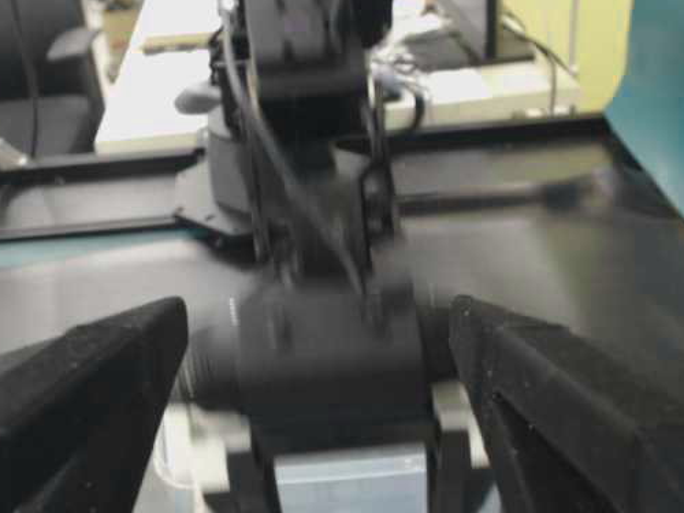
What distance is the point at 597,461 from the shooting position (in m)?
0.093

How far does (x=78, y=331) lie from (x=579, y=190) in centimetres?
74.6

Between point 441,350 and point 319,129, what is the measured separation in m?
0.101

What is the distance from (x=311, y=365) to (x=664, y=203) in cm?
61.0

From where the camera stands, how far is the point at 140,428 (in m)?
0.132

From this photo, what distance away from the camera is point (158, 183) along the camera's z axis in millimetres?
885

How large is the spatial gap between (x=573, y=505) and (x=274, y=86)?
0.225 m

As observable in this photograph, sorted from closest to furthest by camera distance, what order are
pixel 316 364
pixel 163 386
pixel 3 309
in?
pixel 163 386 < pixel 316 364 < pixel 3 309

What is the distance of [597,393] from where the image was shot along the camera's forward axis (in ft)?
0.317

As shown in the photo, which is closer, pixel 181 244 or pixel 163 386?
pixel 163 386

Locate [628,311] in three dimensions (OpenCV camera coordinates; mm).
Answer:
(211, 41, 666)

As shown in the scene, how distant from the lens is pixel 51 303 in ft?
2.286

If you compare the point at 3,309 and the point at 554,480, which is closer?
the point at 554,480

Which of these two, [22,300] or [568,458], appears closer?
[568,458]

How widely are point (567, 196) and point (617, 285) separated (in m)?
0.144

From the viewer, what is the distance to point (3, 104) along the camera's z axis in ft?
5.813

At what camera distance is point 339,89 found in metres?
0.322

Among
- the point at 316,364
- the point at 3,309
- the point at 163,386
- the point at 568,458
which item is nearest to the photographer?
the point at 568,458

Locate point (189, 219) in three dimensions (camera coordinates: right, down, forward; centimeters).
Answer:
(-13.4, -3.3, 78.1)

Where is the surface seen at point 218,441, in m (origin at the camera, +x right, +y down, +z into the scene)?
(-0.040, 0.060, 0.283)

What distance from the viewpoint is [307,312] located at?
28.1 cm

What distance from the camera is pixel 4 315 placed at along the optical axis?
0.686m

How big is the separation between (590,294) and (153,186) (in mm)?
434
